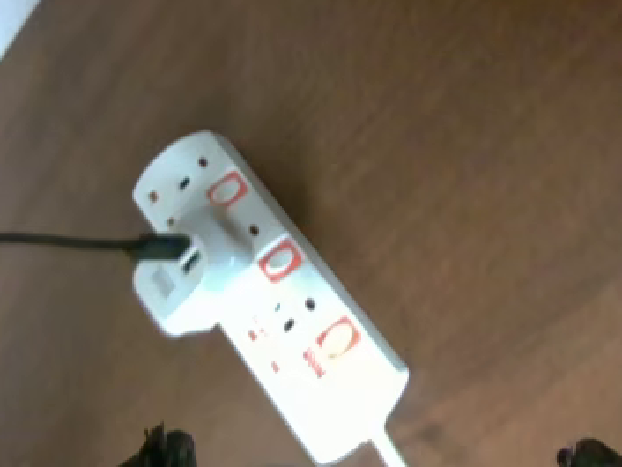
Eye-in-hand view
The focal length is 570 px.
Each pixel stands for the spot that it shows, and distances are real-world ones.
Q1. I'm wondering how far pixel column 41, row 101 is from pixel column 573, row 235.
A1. 397 mm

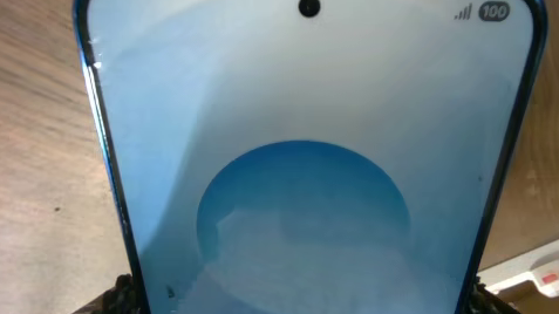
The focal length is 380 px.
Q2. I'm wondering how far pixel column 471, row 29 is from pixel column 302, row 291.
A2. 61 mm

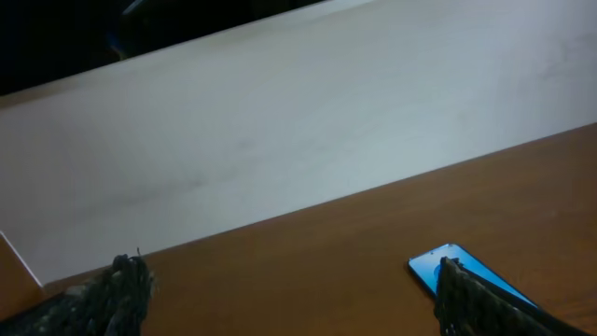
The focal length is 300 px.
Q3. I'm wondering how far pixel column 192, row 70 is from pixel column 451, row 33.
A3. 497 mm

